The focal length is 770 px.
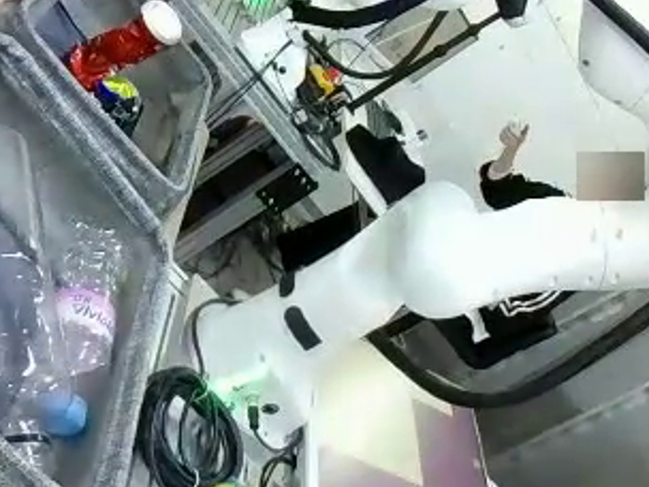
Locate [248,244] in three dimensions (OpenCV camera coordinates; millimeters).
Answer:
(-248, 3, 2525)

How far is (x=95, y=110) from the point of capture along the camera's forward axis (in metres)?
0.610

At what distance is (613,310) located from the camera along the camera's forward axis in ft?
10.883

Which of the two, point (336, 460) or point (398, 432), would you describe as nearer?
point (336, 460)

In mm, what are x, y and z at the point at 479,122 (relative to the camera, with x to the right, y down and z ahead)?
(676, -532, 3321)

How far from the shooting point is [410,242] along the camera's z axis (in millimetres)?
849

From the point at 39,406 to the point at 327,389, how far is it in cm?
68.5

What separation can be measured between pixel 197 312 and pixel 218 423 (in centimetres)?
16.5

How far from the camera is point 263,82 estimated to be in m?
1.813

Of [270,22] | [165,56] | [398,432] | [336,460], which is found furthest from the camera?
[270,22]

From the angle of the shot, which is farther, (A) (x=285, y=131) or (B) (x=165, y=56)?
(A) (x=285, y=131)

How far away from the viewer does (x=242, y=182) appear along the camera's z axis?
2.231 meters

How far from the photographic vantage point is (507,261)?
0.819 metres

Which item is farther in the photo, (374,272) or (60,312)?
(374,272)

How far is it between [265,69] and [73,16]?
102.5 centimetres

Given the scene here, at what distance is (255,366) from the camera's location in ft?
3.050

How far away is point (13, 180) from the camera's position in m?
0.562

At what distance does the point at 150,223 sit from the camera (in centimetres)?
59.8

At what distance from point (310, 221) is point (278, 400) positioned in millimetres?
1615

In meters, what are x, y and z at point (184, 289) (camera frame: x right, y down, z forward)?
(-0.189, 0.061, 1.035)

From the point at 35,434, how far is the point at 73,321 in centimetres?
11.7

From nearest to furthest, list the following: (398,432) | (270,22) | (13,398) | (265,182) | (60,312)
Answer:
1. (13,398)
2. (60,312)
3. (398,432)
4. (270,22)
5. (265,182)

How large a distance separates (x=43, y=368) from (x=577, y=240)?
1.859 ft
